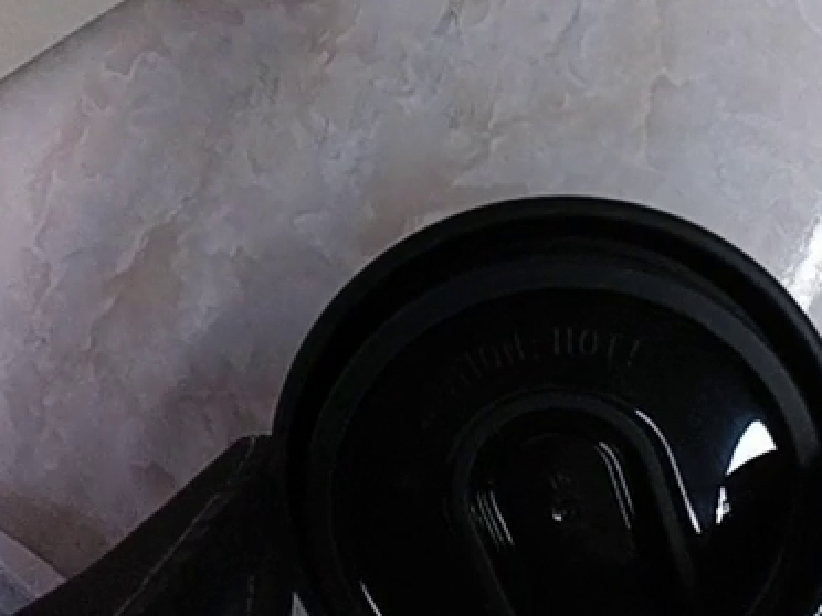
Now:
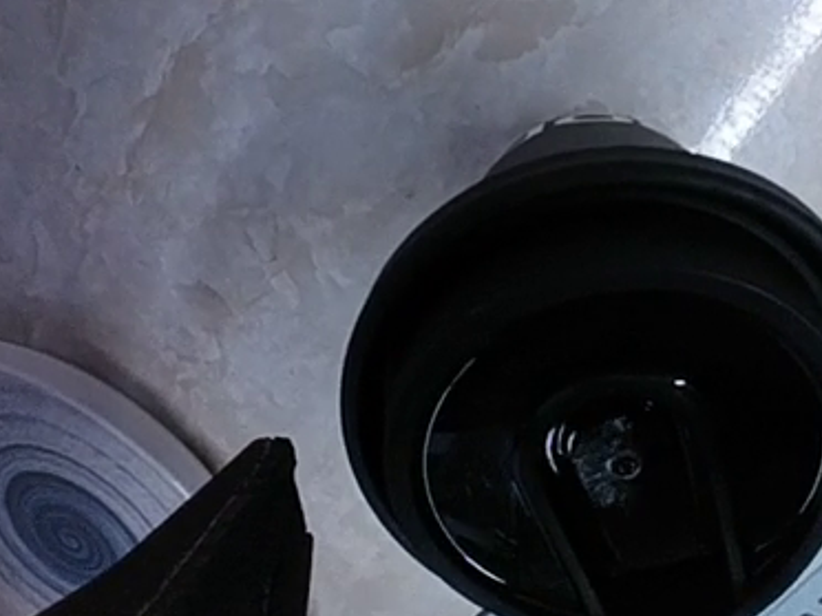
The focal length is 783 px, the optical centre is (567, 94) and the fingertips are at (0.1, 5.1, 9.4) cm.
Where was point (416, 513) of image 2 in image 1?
[336, 556]
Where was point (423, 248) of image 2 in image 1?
[365, 288]
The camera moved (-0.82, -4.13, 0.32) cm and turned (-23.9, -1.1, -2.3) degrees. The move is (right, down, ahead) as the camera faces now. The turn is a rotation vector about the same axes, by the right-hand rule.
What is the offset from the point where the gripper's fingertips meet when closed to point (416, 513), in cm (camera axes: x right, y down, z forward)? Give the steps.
Same point in image 1: (336, 556)
Lens distortion: large, but it has little effect on this depth
With the camera's turn undone = (336, 556) rotated by (23.9, 1.1, 2.3) degrees = (372, 176)
Parallax in y = 176 - 513 = -337 px
Pixels from centre = 176 - 94 = 82 px
Depth = (focal length * move down - pixels from centre * move ahead) / parallax = (783 * (-4.13) - 82 * 0.32) / (-337) = (-3233.79 - 26.24) / (-337) = -3260.03 / (-337) = 9.7 cm
Right of the camera: about -2.1 cm
Down from the camera: about 5.8 cm
Offset = (right, down, depth) - fingertips = (-2.1, 5.8, 9.7) - (0.1, 5.1, 9.4) = (-2.2, 0.7, 0.3) cm
Between the fingers? maybe
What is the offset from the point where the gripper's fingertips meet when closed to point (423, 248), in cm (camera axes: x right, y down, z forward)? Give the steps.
Same point in image 1: (365, 288)
Lens distortion: small
With the camera's turn undone = (365, 288) rotated by (23.9, 1.1, 2.3) degrees = (383, -52)
Parallax in y = -52 - 248 = -300 px
Pixels from centre = -52 - 94 = -146 px
Depth = (focal length * move down - pixels from centre * move ahead) / parallax = (783 * (-4.13) - (-146) * 0.32) / (-300) = (-3233.79 - (-46.72)) / (-300) = -3187.07 / (-300) = 10.6 cm
Right of the camera = (x - centre x) * depth / focal length = (423 - 567) * 10.6 / 783 = -1.9 cm
Down from the camera = (y - centre y) * depth / focal length = (248 - 94) * 10.6 / 783 = 2.1 cm
Offset = (right, down, depth) - fingertips = (-1.9, 2.1, 10.6) - (0.1, 5.1, 9.4) = (-2.0, -3.0, 1.2) cm
Between the fingers? no
